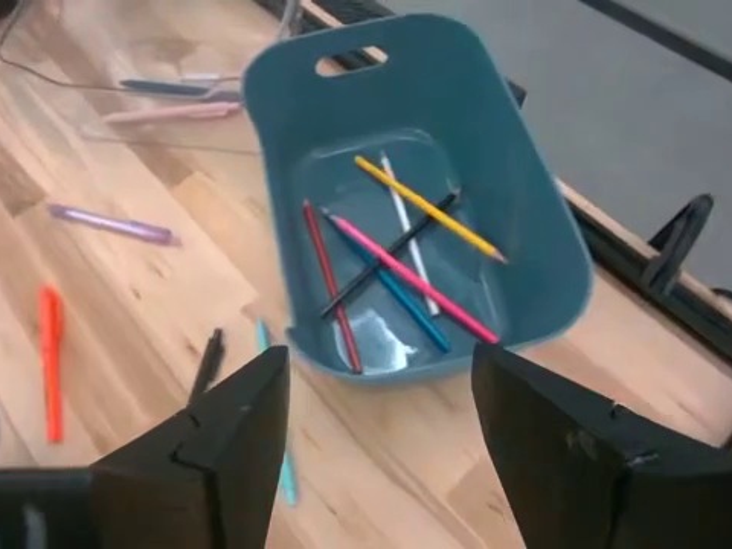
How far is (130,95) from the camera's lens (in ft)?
1.720

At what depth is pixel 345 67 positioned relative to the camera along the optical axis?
53.7 centimetres

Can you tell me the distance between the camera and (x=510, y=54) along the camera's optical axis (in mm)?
1704

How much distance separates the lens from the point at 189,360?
39.9 centimetres

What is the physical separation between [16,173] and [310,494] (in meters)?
0.436

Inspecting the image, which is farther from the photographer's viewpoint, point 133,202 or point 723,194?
point 723,194

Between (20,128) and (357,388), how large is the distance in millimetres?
461

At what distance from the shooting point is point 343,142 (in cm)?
47.4

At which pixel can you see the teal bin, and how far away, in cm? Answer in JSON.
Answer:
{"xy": [514, 182], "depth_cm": 36.4}

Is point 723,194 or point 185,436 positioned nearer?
point 185,436

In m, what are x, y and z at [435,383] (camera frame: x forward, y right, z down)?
(0.388, 0.053, 0.085)

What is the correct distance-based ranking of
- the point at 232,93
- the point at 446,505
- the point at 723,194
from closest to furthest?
the point at 446,505 < the point at 232,93 < the point at 723,194

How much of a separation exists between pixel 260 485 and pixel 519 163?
323 mm

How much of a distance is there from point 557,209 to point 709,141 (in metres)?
1.532

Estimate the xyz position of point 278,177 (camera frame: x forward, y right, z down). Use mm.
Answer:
(424, -76, -83)

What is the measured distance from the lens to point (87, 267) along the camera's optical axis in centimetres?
43.8

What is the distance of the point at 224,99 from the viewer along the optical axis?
20.23 inches

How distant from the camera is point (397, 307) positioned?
1.357ft
